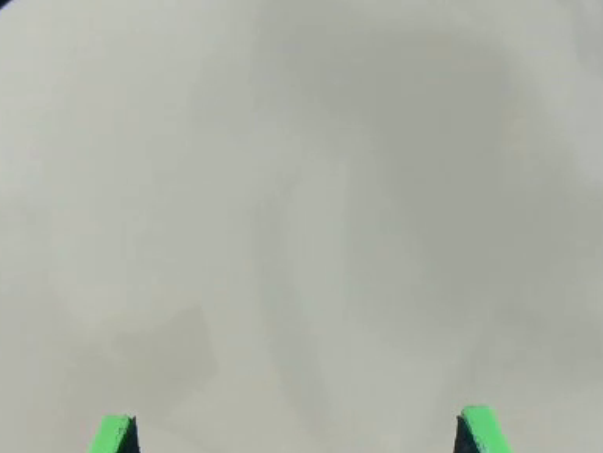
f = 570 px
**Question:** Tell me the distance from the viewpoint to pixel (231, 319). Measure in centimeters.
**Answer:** 33.3cm.

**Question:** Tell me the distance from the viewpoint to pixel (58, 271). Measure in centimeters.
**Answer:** 32.0cm.

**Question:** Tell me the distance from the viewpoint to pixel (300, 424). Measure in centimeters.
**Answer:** 32.1cm.

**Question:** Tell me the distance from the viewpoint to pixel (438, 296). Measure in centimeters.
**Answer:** 36.7cm.

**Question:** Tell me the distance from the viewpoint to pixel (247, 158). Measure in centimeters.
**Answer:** 37.0cm.

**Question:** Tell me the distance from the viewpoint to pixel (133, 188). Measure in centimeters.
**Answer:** 34.7cm.

